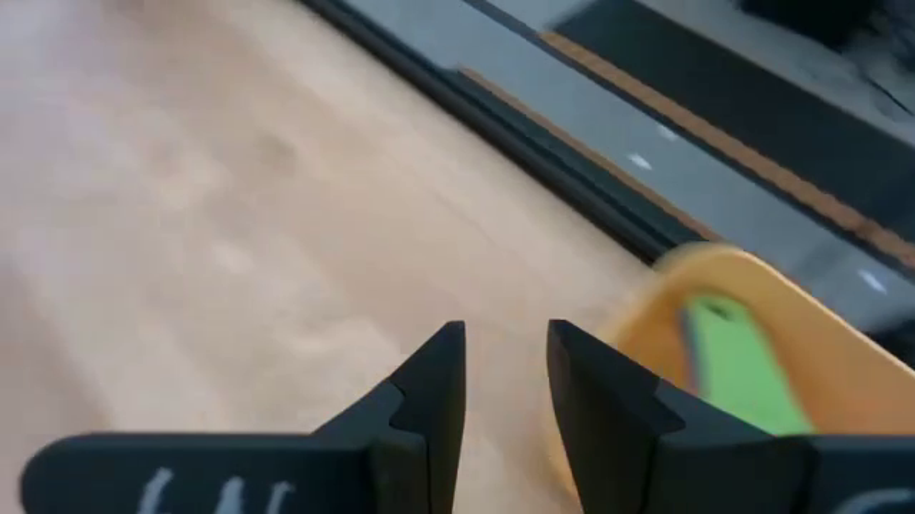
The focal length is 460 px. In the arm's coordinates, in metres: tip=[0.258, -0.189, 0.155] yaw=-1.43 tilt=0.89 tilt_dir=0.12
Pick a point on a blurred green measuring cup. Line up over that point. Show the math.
Blurred green measuring cup: at (744, 373)
Going straight down, the gripper lands at: (472, 446)
Offset right in the image ≈ 0.120 m
Offset up in the image ≈ 0.021 m
Image right, in the arm's axes = (cos(yaw), sin(yaw)) = (cos(-1.43), sin(-1.43)) = (0.140, -0.990)
Image up, in the arm's axes = (-sin(yaw), cos(yaw)) = (0.990, 0.140)
Move = offset right · image right + offset up · image up = 0.120 · (0.140, -0.990) + 0.021 · (0.990, 0.140) = (0.038, -0.116) m
Target = tip + move = (0.258, -0.189) + (0.038, -0.116) = (0.296, -0.305) m
Length of the move = √(0.038² + (-0.116)²) = 0.122 m
Already lined up (within 0.02 m)? 0.122 ≥ 0.02, so no
